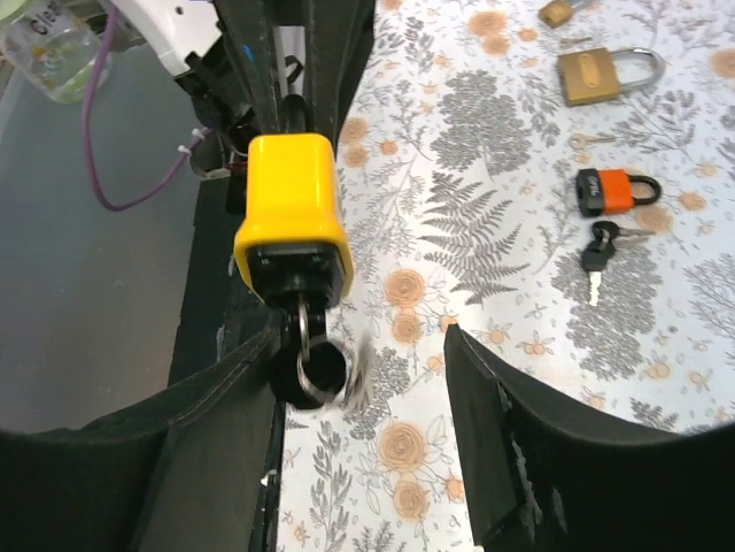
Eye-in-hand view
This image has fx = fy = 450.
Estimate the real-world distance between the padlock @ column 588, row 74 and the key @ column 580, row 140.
3.0 inches
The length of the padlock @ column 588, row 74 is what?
4.3 inches
